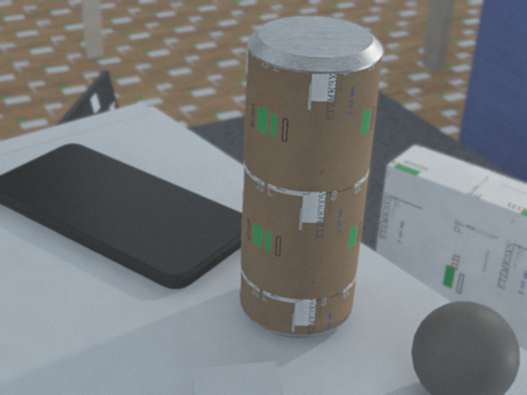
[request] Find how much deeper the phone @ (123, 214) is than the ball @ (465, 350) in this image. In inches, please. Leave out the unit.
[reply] 4.9
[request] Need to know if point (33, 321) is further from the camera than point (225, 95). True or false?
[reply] False
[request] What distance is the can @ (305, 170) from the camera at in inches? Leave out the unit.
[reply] 13.0
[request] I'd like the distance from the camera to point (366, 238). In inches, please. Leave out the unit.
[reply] 47.0
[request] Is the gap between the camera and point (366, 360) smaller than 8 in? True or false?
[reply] False
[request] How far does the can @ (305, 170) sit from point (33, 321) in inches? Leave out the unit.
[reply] 5.8
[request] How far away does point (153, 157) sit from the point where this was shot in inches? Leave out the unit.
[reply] 20.3
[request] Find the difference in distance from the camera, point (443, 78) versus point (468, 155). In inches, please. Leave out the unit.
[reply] 77.3
